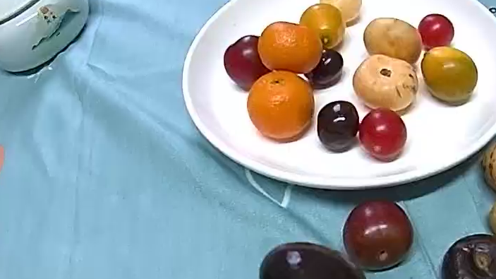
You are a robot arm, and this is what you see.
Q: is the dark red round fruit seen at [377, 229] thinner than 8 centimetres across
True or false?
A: true
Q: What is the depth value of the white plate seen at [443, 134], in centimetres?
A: 29.0 centimetres
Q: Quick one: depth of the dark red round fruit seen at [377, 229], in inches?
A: 9.1 inches
